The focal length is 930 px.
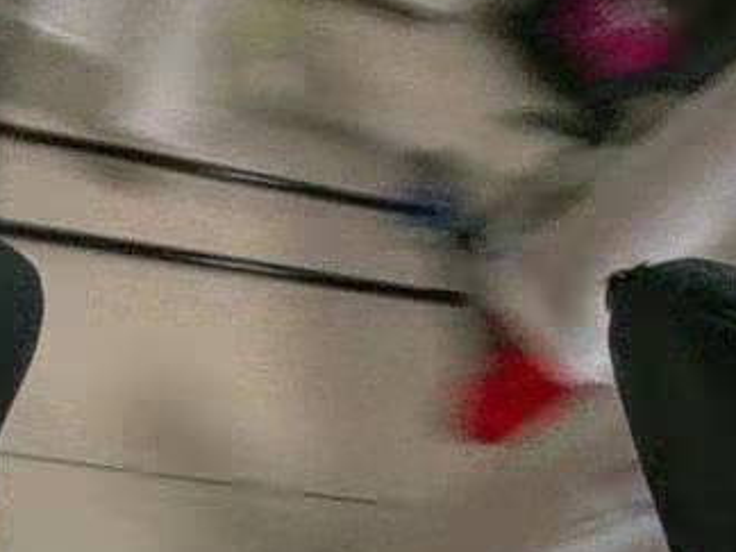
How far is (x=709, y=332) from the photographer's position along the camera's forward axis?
0.088 metres

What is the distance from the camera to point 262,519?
0.892m

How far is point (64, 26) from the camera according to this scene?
2.775 feet

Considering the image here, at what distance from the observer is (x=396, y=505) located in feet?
3.153

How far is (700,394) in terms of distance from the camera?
88 millimetres

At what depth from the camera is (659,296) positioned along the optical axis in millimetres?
95
